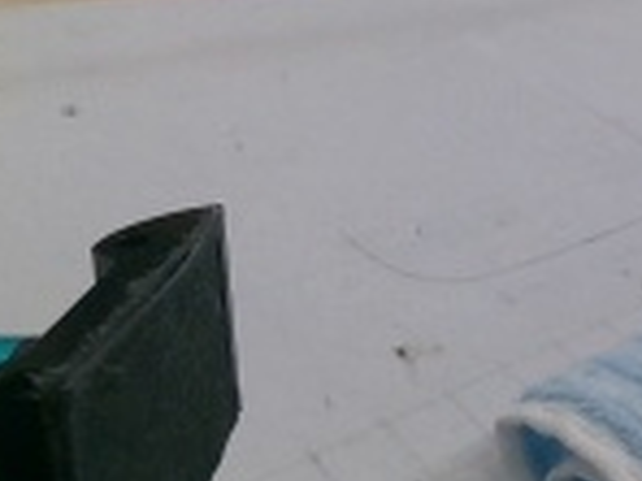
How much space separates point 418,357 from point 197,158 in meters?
0.114

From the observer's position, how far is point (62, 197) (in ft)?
0.959

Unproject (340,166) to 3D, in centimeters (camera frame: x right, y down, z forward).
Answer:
(0.8, -2.5, 32.2)

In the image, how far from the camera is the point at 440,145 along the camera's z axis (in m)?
0.343

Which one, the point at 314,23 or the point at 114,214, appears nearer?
the point at 114,214

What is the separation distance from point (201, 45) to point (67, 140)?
3.67 inches

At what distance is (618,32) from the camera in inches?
18.28

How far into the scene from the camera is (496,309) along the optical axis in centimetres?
26.5

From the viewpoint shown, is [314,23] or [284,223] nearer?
[284,223]

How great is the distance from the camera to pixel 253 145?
33.0 centimetres

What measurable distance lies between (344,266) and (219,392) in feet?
0.580

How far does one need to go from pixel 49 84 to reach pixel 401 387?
0.612 feet

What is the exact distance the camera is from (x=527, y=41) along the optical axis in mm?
438

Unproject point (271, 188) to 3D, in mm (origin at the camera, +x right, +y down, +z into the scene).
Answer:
(-15, -17, 306)

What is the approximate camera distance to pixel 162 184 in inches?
11.94

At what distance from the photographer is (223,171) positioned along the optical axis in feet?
1.029

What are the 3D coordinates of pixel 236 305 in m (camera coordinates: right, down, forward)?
(-0.021, 0.017, 0.257)

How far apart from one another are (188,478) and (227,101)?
0.273 m

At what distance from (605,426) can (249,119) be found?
190 millimetres

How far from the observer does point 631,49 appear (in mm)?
444
